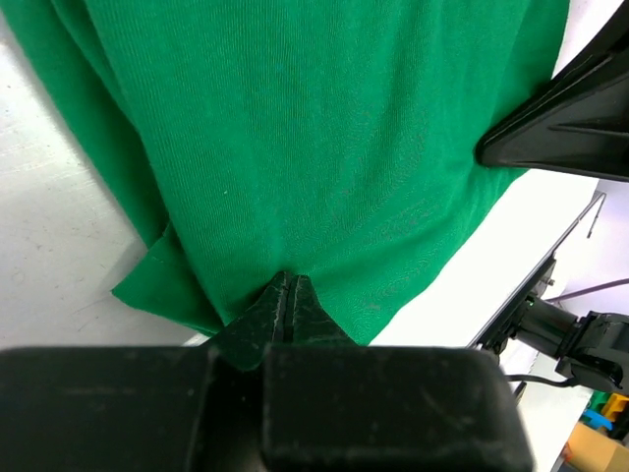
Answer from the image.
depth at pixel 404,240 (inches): 7.7
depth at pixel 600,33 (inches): 7.5
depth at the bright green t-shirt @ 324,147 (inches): 5.3
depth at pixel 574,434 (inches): 95.2
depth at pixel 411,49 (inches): 5.5
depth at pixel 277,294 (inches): 4.7
